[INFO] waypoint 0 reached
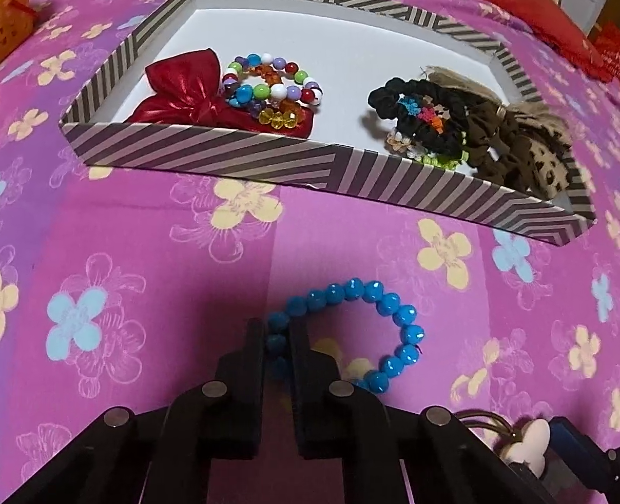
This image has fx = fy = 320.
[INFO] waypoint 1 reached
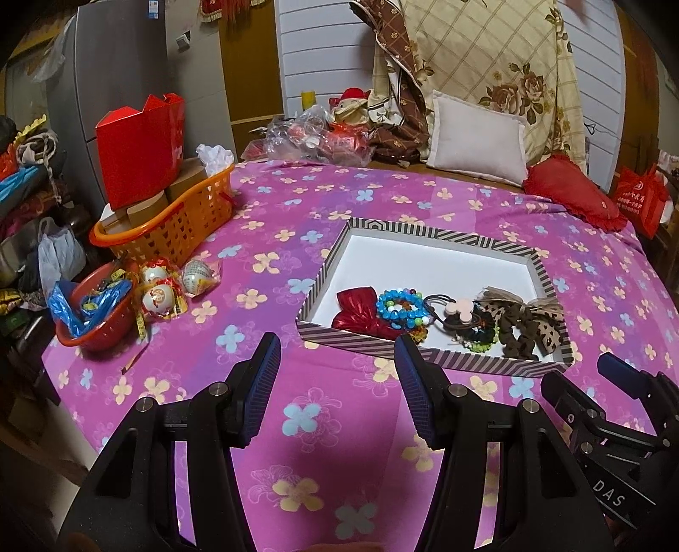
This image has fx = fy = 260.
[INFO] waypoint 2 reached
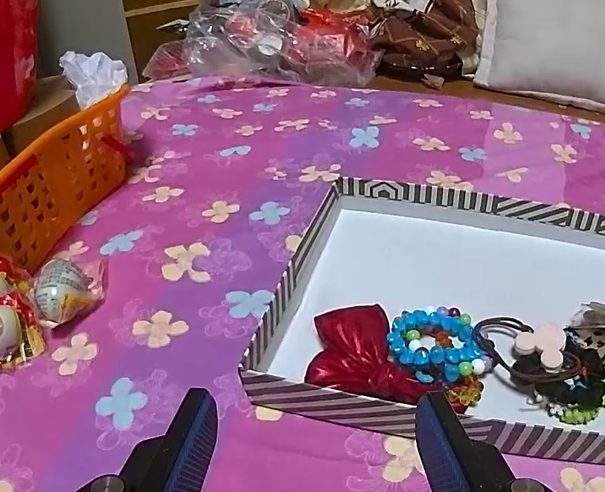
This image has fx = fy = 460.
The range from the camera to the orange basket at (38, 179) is 40.7 cm.
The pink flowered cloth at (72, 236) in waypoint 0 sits 13.4 cm from the camera.
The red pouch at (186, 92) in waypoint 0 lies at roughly 15.6 cm from the camera.
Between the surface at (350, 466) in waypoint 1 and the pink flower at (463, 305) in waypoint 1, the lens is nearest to the surface at (350, 466) in waypoint 1.
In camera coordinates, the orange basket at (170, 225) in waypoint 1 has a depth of 37.1 cm.
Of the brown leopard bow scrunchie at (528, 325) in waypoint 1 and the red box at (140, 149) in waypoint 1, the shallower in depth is the brown leopard bow scrunchie.
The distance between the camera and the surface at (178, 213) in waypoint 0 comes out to 14.8 cm.
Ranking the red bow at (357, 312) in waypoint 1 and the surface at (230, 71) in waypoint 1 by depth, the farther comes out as the surface at (230, 71) in waypoint 1.
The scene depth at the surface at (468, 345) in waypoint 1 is 26.8 cm.
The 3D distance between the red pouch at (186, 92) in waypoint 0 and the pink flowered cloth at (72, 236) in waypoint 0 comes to 10.4 cm.
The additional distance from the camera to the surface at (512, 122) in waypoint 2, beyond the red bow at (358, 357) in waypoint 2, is 33.3 cm.
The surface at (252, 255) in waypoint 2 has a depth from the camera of 39.4 cm.
